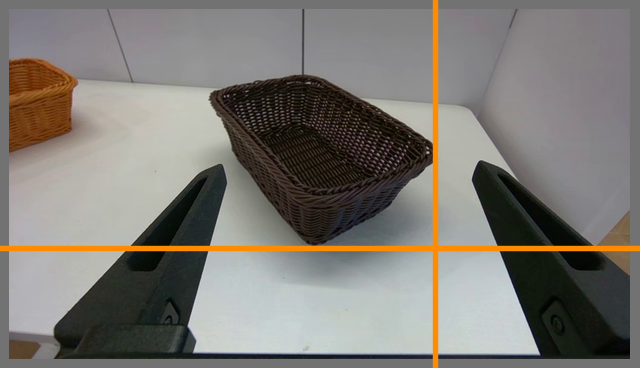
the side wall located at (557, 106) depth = 45.9 cm
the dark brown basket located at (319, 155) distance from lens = 49.0 cm
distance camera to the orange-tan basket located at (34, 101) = 46.8 cm
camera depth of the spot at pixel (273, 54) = 66.2 cm
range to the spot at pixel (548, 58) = 48.4 cm
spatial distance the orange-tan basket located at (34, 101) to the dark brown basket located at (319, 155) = 43.5 cm
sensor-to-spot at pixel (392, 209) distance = 41.1 cm
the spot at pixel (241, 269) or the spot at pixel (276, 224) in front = the spot at pixel (241, 269)
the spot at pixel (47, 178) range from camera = 43.9 cm
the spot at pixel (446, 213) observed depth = 40.8 cm
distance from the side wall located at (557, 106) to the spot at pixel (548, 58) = 8.5 cm
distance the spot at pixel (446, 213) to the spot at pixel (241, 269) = 26.4 cm
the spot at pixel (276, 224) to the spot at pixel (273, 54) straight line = 43.1 cm
